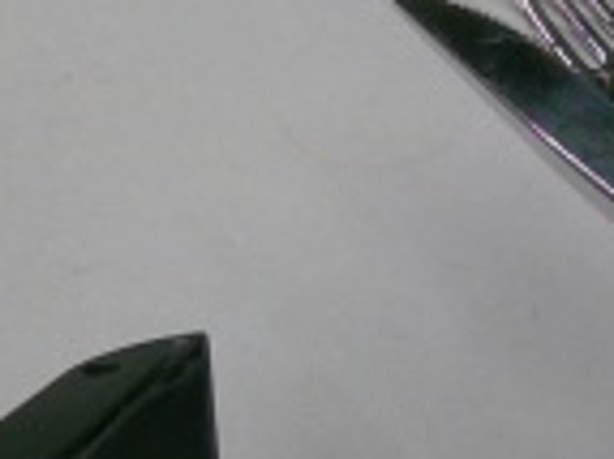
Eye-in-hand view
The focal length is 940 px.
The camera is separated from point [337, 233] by 0.16 m.
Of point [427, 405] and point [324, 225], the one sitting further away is point [324, 225].
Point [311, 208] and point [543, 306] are 0.04 m apart.
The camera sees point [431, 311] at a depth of 0.14 m.
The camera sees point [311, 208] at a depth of 0.16 m.
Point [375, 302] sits 0.15 m from the camera.
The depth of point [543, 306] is 0.14 m.
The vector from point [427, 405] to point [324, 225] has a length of 0.04 m.
